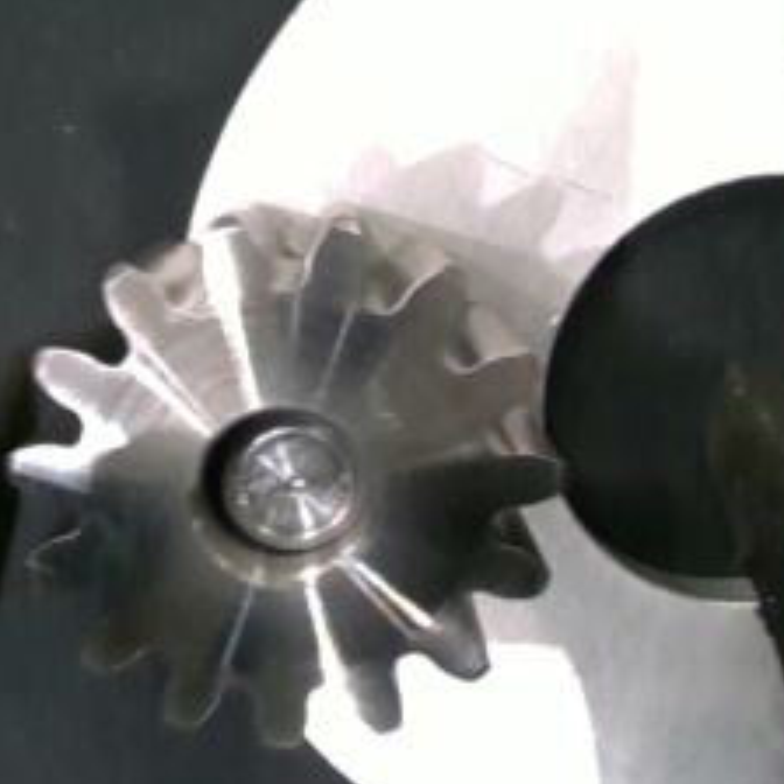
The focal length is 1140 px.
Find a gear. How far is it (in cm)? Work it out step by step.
Pixel: (302, 467)
Endpoints: (229, 218), (334, 682)
Span in pixels = sqrt((334 - 229)^2 + (682 - 218)^2) = 476 px
Actual span: about 4.3 cm
Distance from the camera = focal length * actual span / span in pixels = 1140 * 4.3 / 476 = 10.3 cm
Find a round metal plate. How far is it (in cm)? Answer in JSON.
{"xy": [561, 57], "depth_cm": 12.2}
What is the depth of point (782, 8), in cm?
12.0
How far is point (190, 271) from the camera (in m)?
0.103
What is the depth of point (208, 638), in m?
0.101
